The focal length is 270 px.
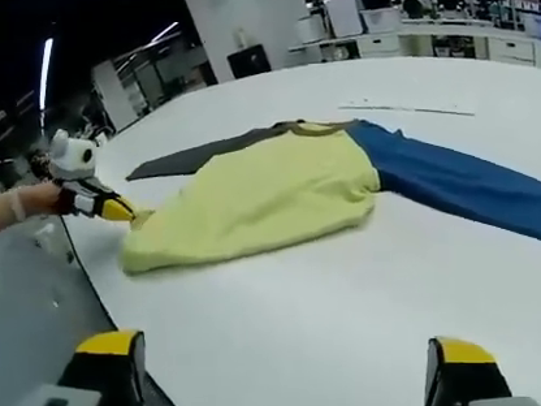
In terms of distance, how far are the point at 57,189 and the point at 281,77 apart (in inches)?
36.65

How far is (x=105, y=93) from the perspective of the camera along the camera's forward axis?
4.658 meters

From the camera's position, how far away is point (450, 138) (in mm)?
334

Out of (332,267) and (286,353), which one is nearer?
(286,353)

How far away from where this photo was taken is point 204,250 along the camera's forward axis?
0.939 ft

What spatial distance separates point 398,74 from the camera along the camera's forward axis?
0.666m

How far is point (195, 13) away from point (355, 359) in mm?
3682

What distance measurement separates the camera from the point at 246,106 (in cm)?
81.9

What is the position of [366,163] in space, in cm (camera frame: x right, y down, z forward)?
(11.1, -4.6, 30.4)

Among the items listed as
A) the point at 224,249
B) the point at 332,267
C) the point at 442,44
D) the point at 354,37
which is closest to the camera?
the point at 332,267

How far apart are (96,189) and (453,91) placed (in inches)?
28.43

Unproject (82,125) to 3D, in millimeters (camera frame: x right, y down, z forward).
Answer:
(-3783, -1571, 4442)

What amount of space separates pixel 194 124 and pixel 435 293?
2.807 ft

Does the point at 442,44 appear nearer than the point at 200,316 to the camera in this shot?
No

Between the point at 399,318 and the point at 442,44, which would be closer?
the point at 399,318

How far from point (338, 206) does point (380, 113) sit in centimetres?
30.4

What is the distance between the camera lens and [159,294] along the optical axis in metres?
0.274

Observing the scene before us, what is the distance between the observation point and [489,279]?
15.4 cm

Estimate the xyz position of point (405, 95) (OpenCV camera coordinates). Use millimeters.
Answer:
(294, -239, 523)

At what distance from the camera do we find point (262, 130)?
1.868ft

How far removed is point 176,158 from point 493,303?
0.647 meters

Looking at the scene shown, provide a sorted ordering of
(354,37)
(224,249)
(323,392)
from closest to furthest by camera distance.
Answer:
1. (323,392)
2. (224,249)
3. (354,37)

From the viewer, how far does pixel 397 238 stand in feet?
0.726
